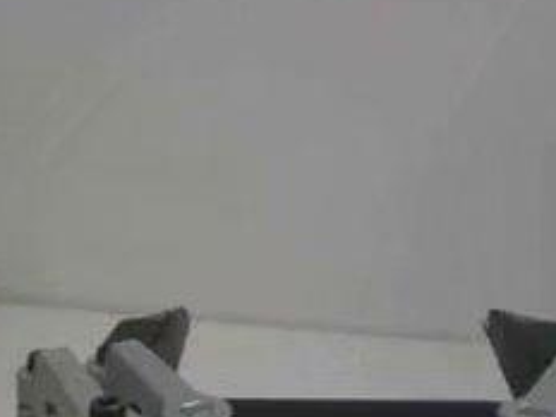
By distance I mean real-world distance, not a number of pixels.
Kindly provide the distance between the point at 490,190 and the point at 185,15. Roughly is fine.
The segment joining the point at 490,190 and the point at 185,15 has a length of 10 in.

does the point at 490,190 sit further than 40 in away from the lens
No.

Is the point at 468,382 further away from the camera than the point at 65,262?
No.

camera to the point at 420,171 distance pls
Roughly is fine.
The point at 420,171 has a depth from the camera of 23 in.

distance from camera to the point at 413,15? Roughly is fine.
From the viewpoint of this photo, the point at 413,15 is 22 in away.

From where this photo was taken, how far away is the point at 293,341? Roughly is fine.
In this image, the depth of the point at 293,341 is roughly 24 in.

